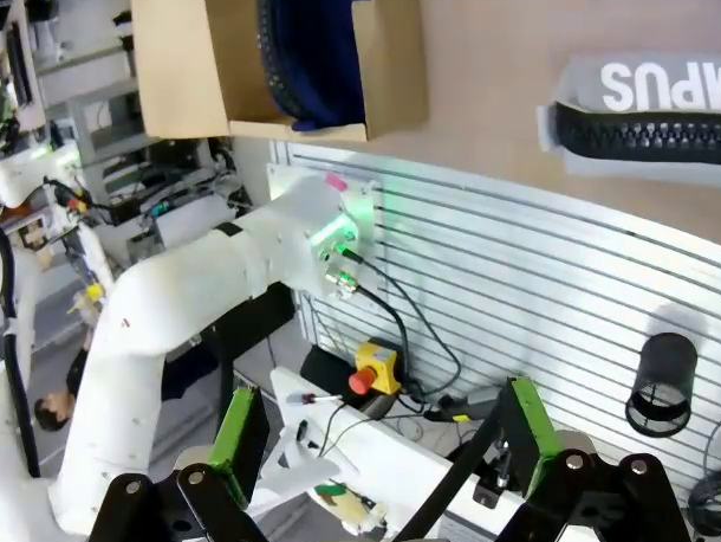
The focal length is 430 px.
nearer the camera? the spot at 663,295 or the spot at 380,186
spot at 663,295

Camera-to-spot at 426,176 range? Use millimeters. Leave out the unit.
522

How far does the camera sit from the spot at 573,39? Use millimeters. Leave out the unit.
248

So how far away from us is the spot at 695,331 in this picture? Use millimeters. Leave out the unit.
411

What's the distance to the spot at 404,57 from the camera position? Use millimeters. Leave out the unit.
299

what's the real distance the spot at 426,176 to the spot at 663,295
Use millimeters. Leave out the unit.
329

